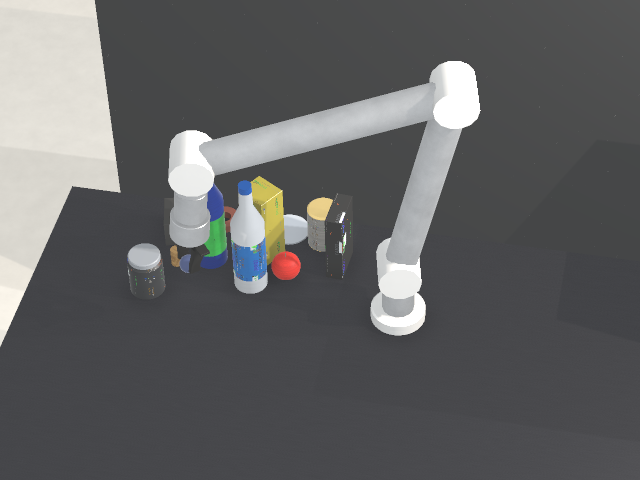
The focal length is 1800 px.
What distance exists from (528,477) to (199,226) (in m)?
0.856

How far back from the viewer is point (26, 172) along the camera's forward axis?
561.4 centimetres

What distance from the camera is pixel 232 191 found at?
4726 millimetres

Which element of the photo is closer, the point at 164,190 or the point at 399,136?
the point at 399,136

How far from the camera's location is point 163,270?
4059 millimetres

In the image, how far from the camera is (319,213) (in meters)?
4.107

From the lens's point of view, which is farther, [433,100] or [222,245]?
[222,245]

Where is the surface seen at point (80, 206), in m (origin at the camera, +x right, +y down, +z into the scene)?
(-0.572, -0.080, 4.299)

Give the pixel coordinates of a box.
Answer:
(339, 236)

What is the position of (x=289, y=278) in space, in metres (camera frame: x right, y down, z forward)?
(-0.069, 0.087, 4.087)

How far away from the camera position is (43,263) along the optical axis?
4165 mm

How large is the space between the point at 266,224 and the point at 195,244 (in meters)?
0.304

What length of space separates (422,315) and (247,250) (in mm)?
413

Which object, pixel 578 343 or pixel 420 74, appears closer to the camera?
pixel 578 343

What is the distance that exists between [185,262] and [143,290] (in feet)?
0.713

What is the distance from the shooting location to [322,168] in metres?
4.601

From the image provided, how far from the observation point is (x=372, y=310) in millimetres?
3994

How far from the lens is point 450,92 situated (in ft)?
11.520
